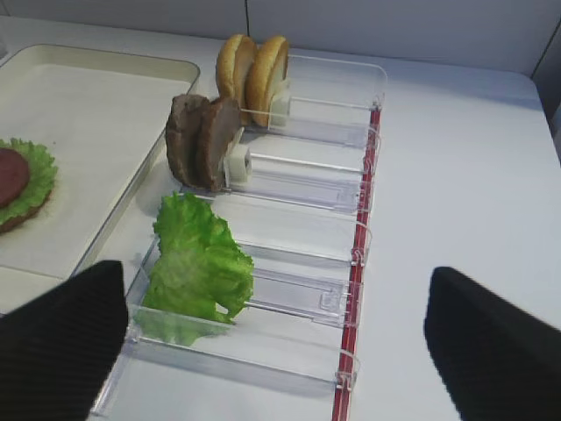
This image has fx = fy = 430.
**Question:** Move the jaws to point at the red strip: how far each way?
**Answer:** right 43 millimeters, then down 179 millimeters

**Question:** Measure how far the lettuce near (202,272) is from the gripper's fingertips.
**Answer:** 199 millimeters

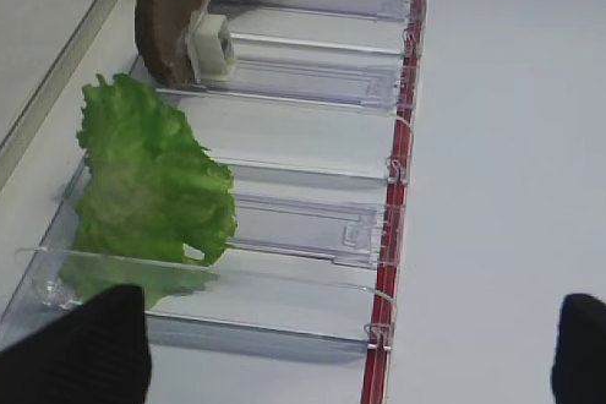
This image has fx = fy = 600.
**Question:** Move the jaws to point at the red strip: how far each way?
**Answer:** right 10 millimeters, then down 115 millimeters

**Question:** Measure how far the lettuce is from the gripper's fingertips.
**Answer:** 188 millimeters

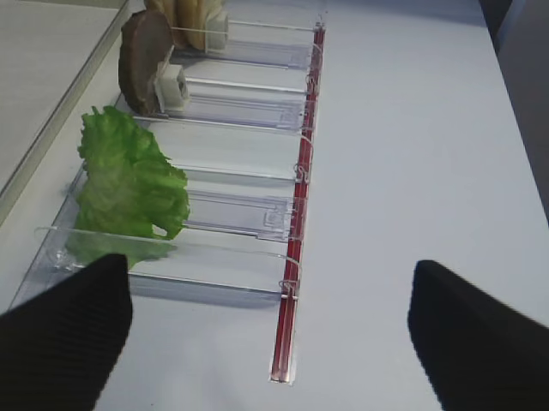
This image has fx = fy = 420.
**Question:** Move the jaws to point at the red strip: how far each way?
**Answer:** right 10 millimeters, then down 114 millimeters

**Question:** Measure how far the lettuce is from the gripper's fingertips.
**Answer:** 190 millimeters

